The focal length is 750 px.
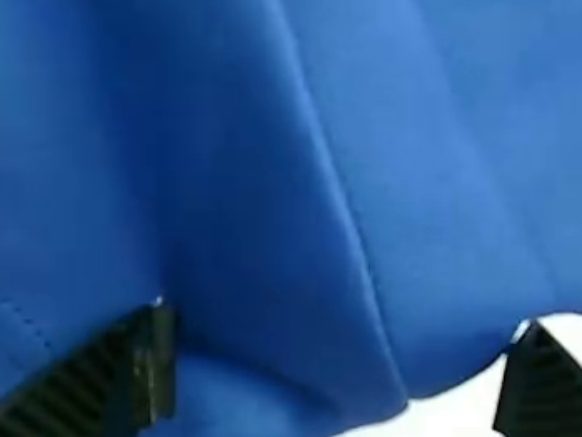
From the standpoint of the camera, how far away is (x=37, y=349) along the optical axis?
0.13m

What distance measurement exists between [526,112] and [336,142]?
0.03 metres

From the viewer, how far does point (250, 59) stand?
107 mm

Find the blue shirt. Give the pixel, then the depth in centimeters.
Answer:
[179,74], 11.3 centimeters

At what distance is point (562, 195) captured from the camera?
4.86 inches

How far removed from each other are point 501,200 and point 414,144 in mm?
17

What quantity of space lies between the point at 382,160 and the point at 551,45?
3.2 centimetres

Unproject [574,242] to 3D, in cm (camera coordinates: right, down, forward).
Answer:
(4.4, 0.4, 12.4)

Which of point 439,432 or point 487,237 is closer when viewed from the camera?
point 487,237

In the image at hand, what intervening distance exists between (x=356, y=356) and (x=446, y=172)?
0.107 ft

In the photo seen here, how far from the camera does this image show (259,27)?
10.5 centimetres

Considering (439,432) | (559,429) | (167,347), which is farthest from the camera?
(439,432)

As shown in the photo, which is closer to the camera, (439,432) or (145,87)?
(145,87)

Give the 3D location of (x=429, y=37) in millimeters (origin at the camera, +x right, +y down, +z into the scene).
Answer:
(21, -27, 117)

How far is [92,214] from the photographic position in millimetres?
126

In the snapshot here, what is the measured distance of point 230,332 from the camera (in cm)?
13.5

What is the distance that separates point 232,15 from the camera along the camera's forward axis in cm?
10.5

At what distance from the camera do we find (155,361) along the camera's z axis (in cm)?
12.1
